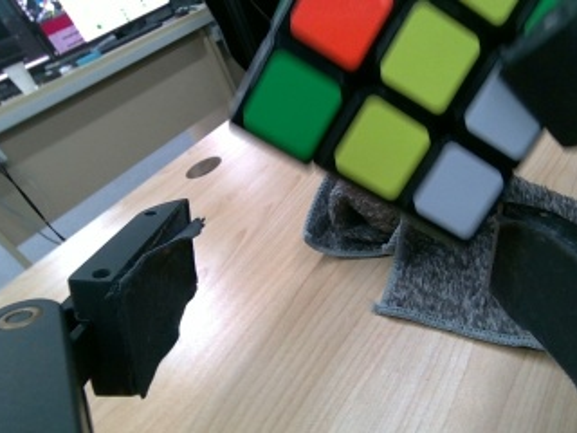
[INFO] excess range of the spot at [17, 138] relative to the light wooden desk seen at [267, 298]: 1086 millimeters
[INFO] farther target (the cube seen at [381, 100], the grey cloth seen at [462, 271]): The grey cloth
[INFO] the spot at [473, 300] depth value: 208 millimeters
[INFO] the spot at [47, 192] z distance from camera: 1452 millimeters
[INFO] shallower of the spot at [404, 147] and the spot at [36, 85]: The spot at [404, 147]
